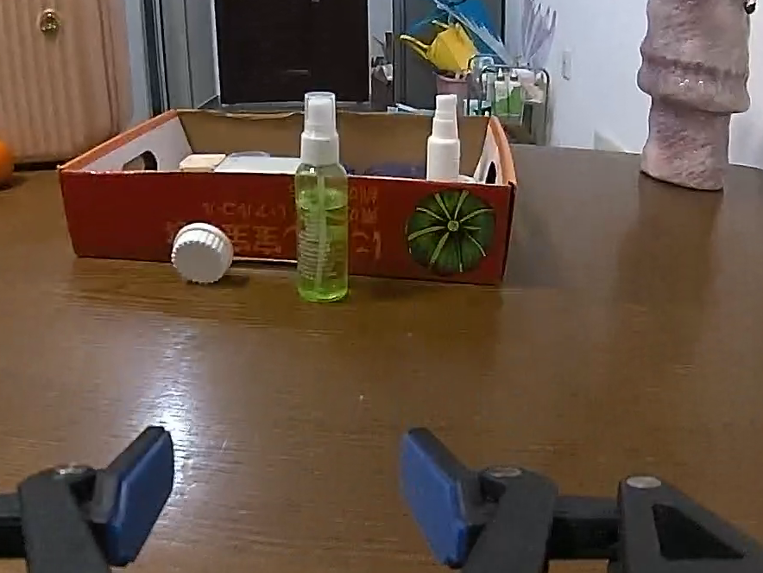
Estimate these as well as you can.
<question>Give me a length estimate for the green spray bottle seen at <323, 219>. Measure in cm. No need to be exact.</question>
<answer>13 centimeters</answer>
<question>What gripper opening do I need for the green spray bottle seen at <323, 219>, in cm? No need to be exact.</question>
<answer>3 centimeters</answer>
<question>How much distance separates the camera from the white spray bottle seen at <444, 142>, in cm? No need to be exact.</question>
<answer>53 centimeters</answer>
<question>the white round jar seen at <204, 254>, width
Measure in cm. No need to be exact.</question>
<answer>4 centimeters</answer>
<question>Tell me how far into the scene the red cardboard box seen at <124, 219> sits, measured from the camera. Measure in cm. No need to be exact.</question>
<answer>47 centimeters</answer>
